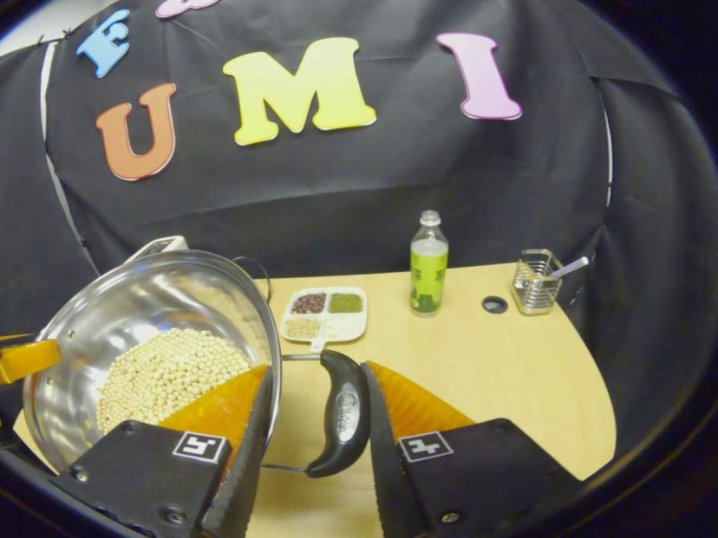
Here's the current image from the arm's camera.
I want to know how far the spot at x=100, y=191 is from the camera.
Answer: About 569 mm from the camera.
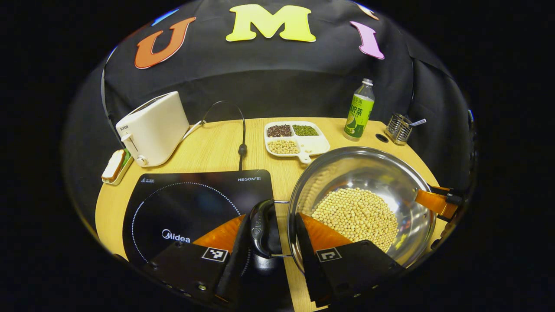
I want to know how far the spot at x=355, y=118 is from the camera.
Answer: About 303 mm from the camera.
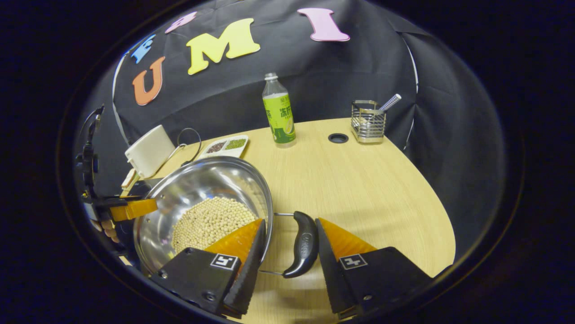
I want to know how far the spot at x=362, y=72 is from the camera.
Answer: About 428 mm from the camera.
